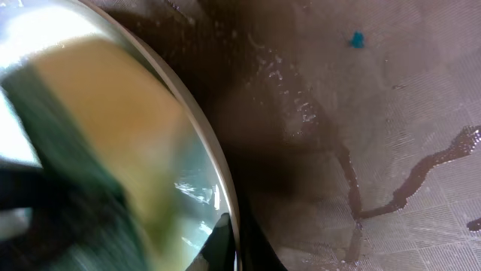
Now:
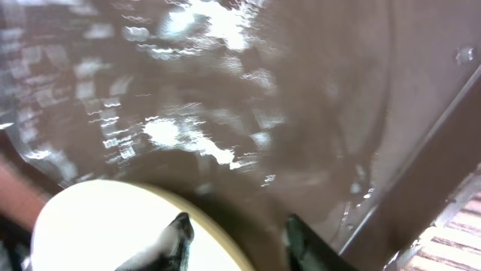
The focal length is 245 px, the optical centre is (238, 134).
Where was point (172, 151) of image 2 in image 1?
out of view
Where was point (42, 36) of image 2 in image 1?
out of view
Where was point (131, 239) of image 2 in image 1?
out of view
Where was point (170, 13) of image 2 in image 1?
out of view
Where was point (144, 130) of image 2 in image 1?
out of view
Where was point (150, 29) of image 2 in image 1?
out of view
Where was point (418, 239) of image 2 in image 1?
out of view
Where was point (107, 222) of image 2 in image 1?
out of view
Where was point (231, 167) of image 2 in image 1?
out of view
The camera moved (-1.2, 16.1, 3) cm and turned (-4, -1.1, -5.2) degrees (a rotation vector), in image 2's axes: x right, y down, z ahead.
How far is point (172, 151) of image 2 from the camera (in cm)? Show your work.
Match in image 1: out of view, so can't triangulate
Depth ≈ 14.1 cm
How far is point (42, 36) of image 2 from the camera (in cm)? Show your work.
Match in image 1: out of view, so can't triangulate
Depth ≈ 15.8 cm
